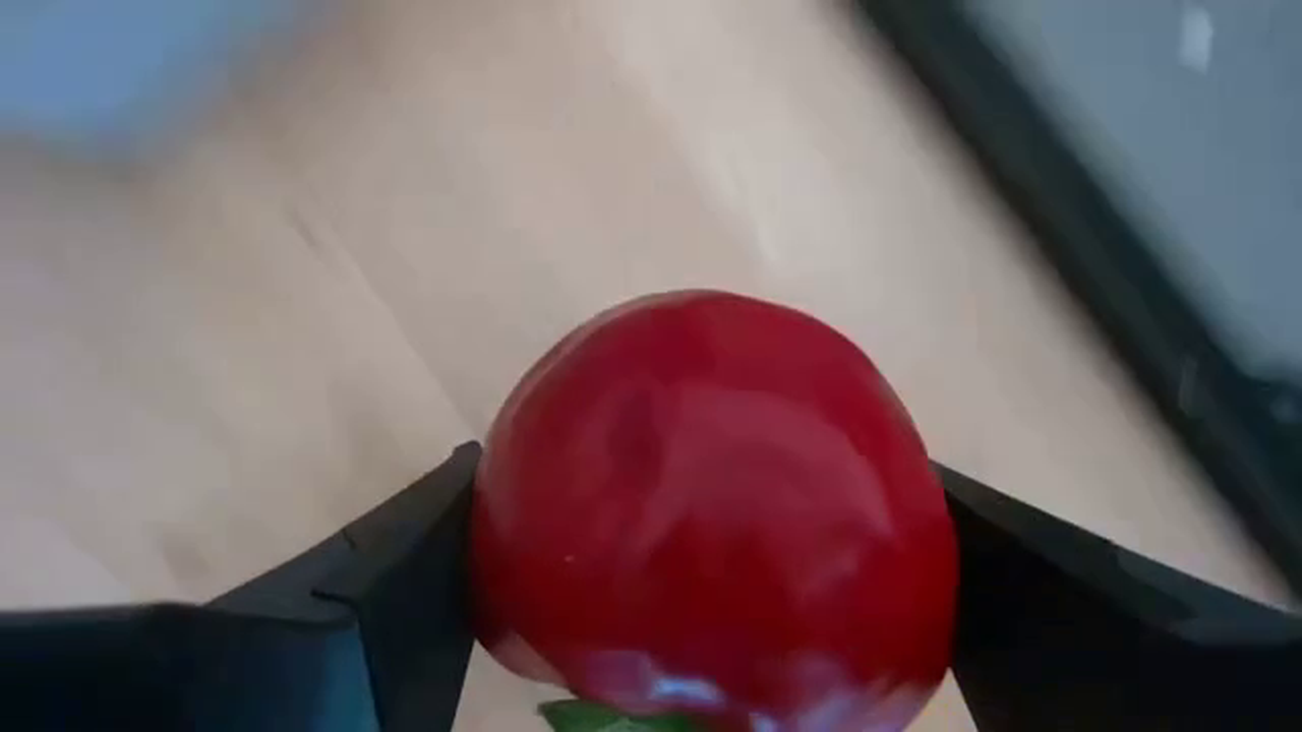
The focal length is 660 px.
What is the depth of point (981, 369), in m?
0.187
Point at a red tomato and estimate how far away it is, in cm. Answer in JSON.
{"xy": [717, 556], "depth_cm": 6.8}
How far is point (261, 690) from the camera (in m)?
0.046
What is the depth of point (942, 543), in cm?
7.8
